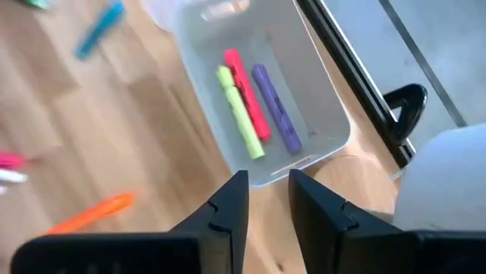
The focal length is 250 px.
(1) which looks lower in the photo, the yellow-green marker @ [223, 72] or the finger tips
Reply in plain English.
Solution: In the photo, the finger tips appear lower than the yellow-green marker @ [223, 72].
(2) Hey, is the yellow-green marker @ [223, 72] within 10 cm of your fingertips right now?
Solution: No
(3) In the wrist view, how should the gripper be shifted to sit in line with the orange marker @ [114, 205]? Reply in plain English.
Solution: Go 15.2 cm left and 10.3 cm down.
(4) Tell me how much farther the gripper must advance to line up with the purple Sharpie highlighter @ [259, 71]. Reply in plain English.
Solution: 23.1 cm.
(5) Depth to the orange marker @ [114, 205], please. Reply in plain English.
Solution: The depth is 26.1 cm.
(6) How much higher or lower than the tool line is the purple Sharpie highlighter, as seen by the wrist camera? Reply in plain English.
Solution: You need 2.3 cm up.
